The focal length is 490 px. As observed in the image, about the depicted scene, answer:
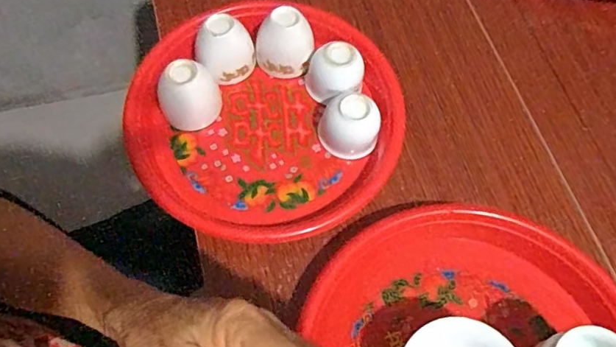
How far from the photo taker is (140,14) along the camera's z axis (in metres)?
0.948

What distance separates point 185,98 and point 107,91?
766 mm

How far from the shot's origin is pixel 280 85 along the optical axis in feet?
1.549

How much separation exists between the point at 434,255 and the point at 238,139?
0.199 m

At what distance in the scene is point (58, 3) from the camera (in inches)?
34.34

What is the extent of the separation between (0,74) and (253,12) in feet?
2.501

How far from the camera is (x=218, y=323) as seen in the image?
0.237 meters

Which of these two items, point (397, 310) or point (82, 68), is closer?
point (397, 310)

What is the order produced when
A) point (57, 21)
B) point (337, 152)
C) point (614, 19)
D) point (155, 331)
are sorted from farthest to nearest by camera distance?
point (57, 21), point (614, 19), point (337, 152), point (155, 331)

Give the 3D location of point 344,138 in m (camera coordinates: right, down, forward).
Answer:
(0.032, -0.031, 0.425)

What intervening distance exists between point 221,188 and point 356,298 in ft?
0.483

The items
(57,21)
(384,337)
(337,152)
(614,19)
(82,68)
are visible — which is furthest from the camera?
(82,68)

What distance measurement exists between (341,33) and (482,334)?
292 millimetres

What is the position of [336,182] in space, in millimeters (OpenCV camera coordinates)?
(25, 8, 431)

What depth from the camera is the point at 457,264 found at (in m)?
0.402

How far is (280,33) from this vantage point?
0.441m

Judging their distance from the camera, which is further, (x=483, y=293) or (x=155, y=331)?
(x=483, y=293)

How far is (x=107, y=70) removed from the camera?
104.6 cm

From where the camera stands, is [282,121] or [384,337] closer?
[384,337]

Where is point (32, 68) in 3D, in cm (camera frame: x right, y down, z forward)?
(-57.4, -21.8, 99.1)

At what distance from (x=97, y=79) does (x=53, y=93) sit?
0.337 feet

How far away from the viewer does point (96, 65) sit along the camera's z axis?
1028mm

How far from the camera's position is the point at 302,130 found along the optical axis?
0.451m
